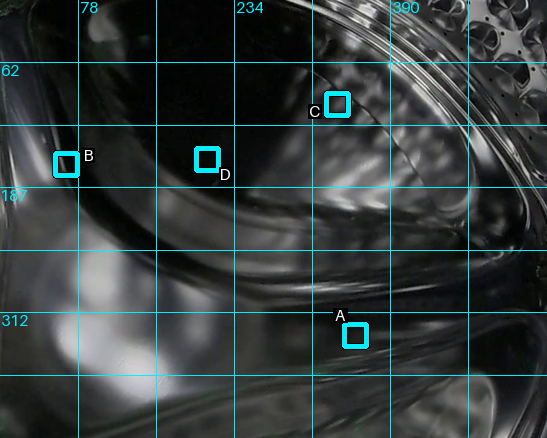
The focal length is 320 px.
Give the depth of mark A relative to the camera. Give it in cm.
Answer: 14.6 centimeters
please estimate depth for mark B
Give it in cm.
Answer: 13.0 centimeters
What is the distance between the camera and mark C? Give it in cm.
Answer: 19.6 centimeters
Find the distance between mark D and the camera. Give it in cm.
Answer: 15.7 centimeters
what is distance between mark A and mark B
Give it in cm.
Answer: 15.4 centimeters
